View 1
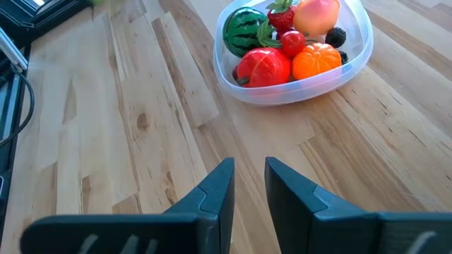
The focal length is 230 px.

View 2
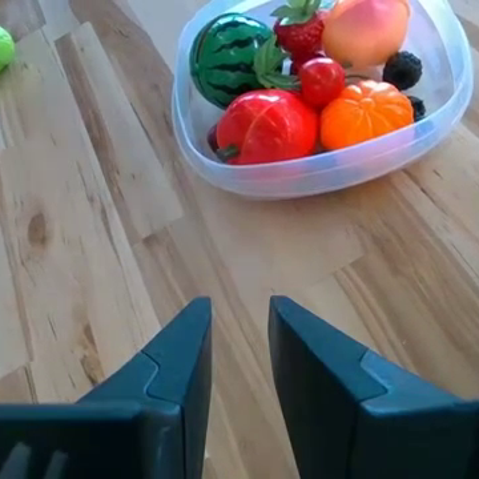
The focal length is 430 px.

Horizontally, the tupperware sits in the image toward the right.
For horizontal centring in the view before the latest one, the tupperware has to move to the left.
